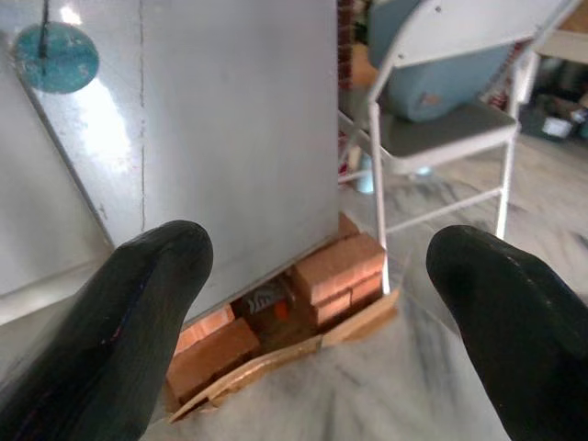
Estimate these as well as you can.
the spot at pixel (355, 277) camera range (metres):
0.84
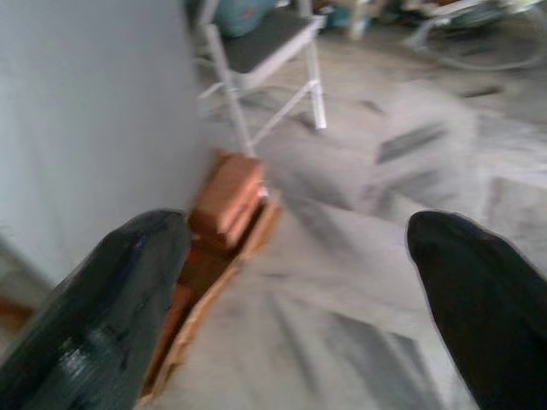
the spot at pixel (259, 172) camera range (metres):
0.87
